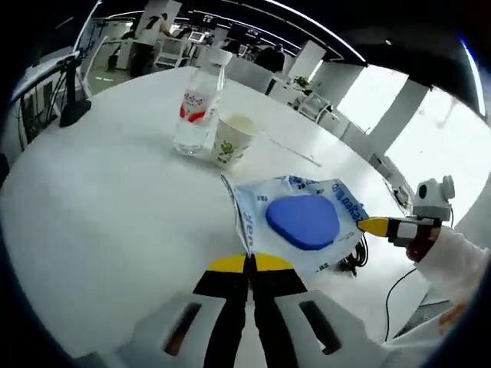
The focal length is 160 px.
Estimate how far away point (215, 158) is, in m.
0.268
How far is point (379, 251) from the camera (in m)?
0.327
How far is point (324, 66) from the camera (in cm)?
467.7
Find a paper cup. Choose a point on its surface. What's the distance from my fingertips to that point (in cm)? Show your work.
Where the fingertips would meet: at (247, 245), depth ≈ 12.4 cm
Paper cup: at (232, 149), depth ≈ 24.6 cm
Ahead = object depth - fingertip depth = 24.6 - 12.4 = 12.2 cm
Right of the fingertips ≈ -2.5 cm
Down from the fingertips ≈ -10.1 cm
Total distance = √(ahead² + right² + down²) = √(12.2² + (-2.5)² + (-10.1)²) = 16.0 cm
